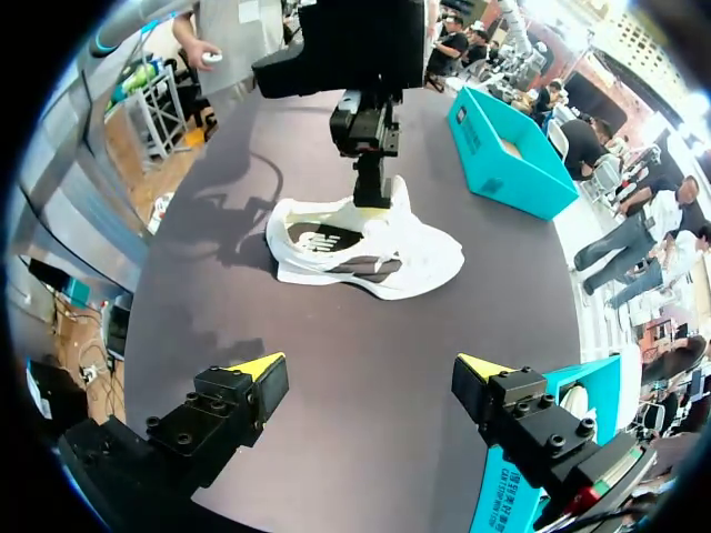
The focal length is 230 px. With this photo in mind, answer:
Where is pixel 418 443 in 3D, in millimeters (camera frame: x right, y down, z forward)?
(69, 252, 274)

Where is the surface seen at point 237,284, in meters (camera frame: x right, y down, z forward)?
(-0.201, 0.017, 0.309)

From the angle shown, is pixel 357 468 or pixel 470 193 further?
pixel 470 193

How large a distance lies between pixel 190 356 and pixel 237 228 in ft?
0.729

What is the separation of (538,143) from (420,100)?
0.429m

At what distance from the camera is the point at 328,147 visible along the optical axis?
449mm

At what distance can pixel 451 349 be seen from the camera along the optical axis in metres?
0.339

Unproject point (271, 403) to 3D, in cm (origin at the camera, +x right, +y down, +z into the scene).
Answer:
(-4.3, 5.6, 8.2)

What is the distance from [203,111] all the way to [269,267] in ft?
8.368

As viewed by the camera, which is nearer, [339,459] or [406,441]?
[339,459]

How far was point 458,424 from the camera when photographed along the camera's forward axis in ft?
0.963

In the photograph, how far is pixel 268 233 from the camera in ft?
0.862

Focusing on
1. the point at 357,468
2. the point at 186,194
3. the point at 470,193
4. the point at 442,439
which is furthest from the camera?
the point at 470,193

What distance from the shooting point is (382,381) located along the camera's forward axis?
30.3cm

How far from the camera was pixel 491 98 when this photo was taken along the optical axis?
1.693 ft

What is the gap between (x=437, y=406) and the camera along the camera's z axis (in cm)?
30.0

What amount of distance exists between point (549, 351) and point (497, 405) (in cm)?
47.8

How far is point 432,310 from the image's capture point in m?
0.357

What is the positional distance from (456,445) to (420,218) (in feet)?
1.327

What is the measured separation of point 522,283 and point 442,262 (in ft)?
0.783

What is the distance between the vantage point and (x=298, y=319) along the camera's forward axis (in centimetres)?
31.2

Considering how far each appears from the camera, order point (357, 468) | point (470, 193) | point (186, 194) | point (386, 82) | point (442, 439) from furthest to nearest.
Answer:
1. point (470, 193)
2. point (186, 194)
3. point (442, 439)
4. point (357, 468)
5. point (386, 82)
